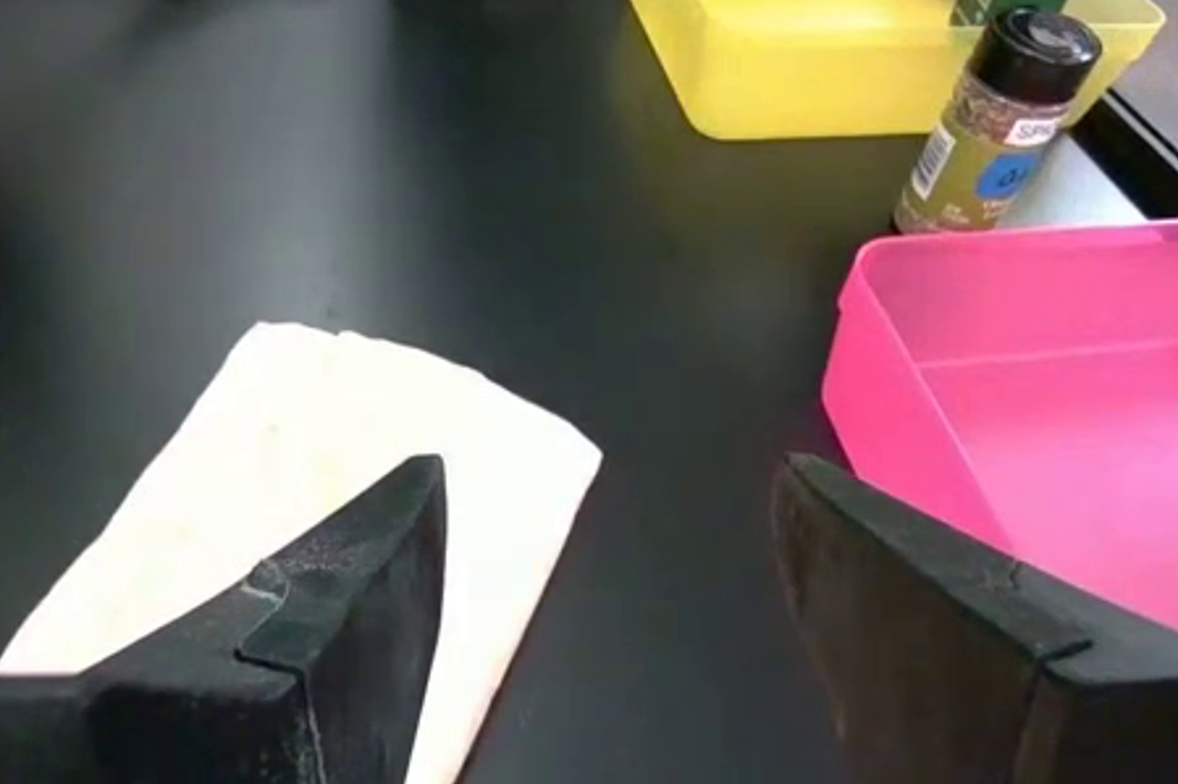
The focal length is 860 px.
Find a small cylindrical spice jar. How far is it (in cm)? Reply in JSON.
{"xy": [1040, 45], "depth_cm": 33.1}
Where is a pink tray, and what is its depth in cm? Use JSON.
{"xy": [1111, 386], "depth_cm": 35.7}
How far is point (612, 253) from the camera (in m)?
0.39
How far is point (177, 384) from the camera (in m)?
0.32
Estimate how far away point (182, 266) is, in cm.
35.7
